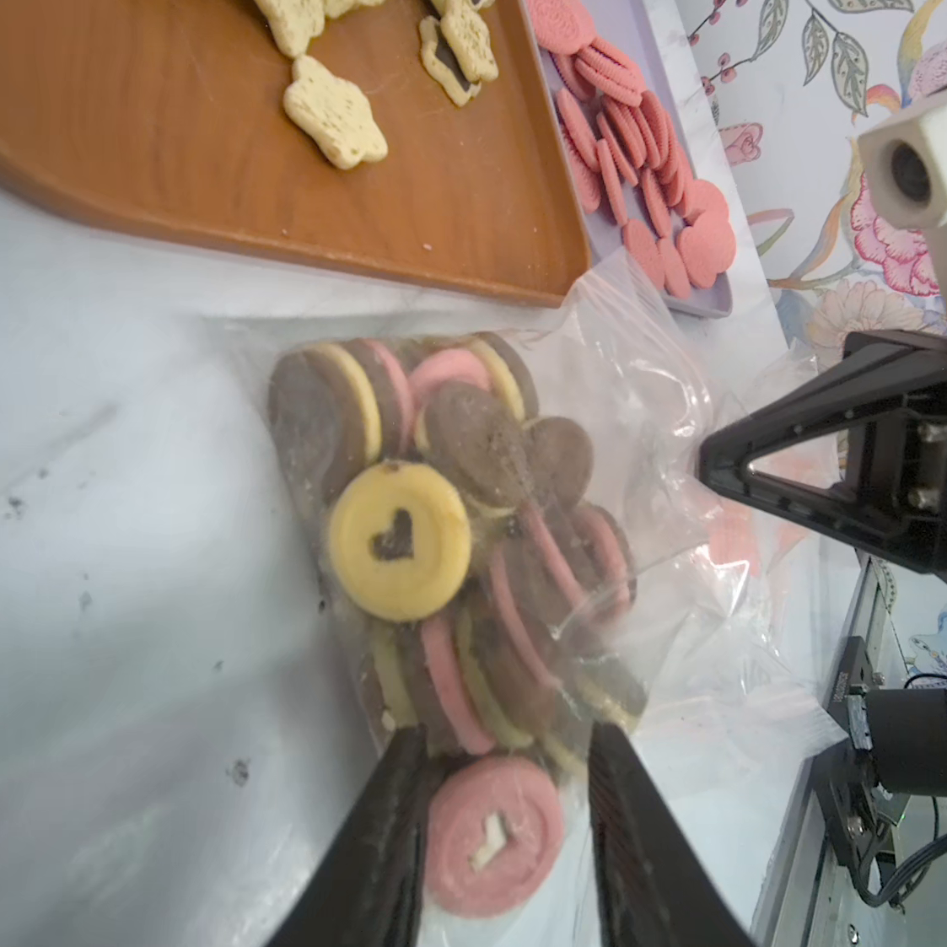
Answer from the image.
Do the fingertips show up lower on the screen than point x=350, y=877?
no
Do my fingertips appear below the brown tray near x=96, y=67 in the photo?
yes
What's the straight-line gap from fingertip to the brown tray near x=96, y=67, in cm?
~15.3 cm
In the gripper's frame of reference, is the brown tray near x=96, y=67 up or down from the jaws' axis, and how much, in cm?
up: 10.0 cm
